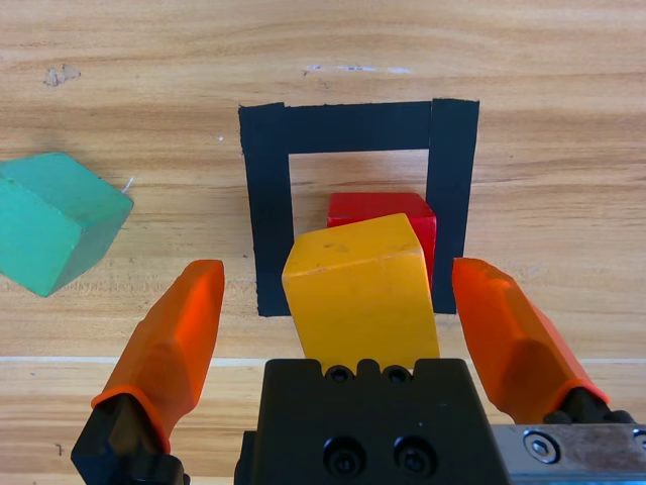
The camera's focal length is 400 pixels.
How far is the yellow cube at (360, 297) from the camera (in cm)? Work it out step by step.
Physical size ≈ 4.0 cm
Endpoints: (291, 310), (428, 286)
Apparent size = √((428 − 291)² + (310 − 286)²) = 139 px
Depth = focal length × physical size ÷ apparent size = 400 × 4.0 ÷ 139 = 11.5 cm
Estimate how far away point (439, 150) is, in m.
0.17
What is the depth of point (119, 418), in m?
0.08
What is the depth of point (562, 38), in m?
0.16
